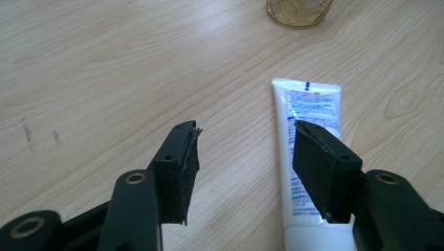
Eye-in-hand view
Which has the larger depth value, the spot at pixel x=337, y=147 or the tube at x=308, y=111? The tube at x=308, y=111
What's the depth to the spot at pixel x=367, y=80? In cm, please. 21.6 centimetres
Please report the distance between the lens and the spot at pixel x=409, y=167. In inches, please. 6.9 inches
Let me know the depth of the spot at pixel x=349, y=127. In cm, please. 19.3 centimetres
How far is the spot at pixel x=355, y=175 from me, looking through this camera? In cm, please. 7.0 centimetres
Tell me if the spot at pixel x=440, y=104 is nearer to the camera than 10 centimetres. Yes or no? No
